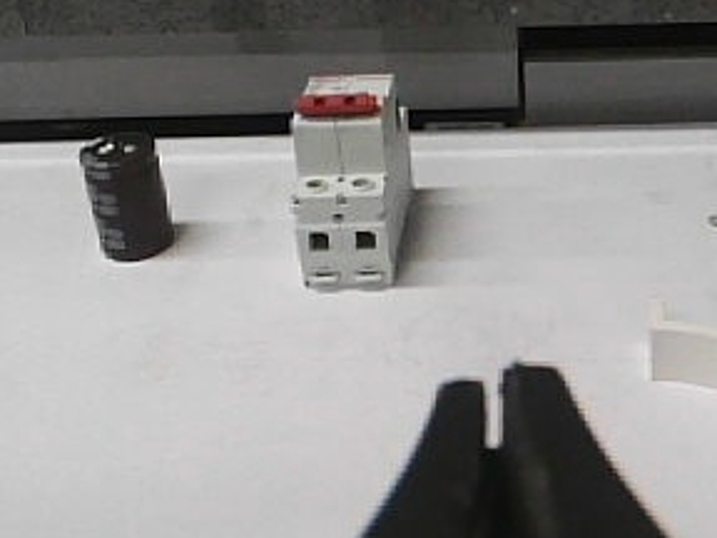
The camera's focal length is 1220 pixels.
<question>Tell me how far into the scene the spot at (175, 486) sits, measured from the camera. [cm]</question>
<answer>Approximately 40.2 cm</answer>
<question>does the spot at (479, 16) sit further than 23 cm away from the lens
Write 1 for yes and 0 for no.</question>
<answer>1</answer>
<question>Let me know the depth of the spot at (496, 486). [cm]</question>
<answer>Approximately 9.5 cm</answer>
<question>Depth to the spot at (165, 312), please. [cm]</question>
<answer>Approximately 48.6 cm</answer>
